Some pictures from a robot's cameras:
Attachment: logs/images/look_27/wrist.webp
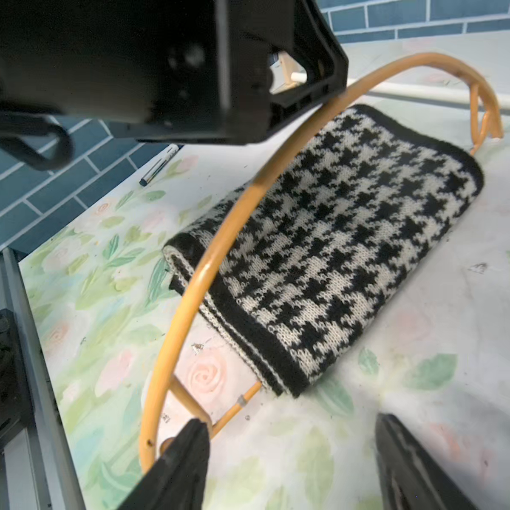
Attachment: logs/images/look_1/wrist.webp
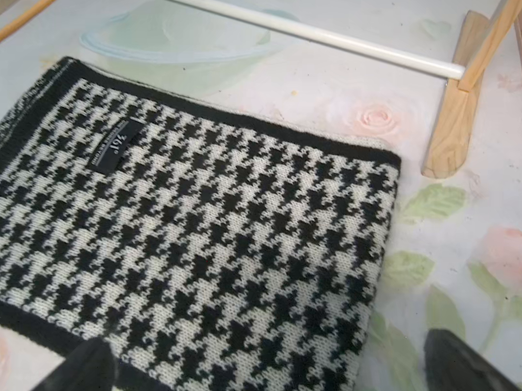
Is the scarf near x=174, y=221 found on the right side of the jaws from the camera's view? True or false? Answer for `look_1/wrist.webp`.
False
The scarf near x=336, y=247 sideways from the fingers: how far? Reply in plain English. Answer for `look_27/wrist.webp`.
Best guess: 0.035 metres to the right.
